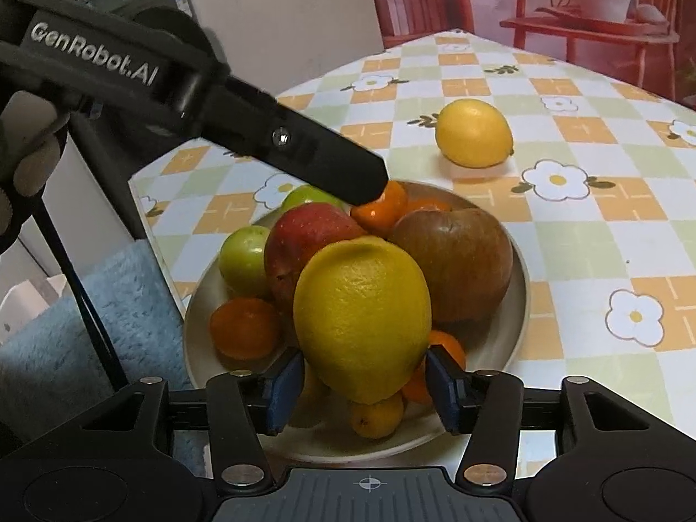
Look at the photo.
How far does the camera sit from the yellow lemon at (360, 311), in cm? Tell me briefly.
In camera coordinates, the yellow lemon at (360, 311) has a depth of 12.6 cm.
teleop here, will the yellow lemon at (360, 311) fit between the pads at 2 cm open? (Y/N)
N
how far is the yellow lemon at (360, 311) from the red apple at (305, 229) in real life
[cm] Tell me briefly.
The red apple at (305, 229) and the yellow lemon at (360, 311) are 8.3 cm apart.
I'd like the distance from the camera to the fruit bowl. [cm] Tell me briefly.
The fruit bowl lies at roughly 17.6 cm from the camera.
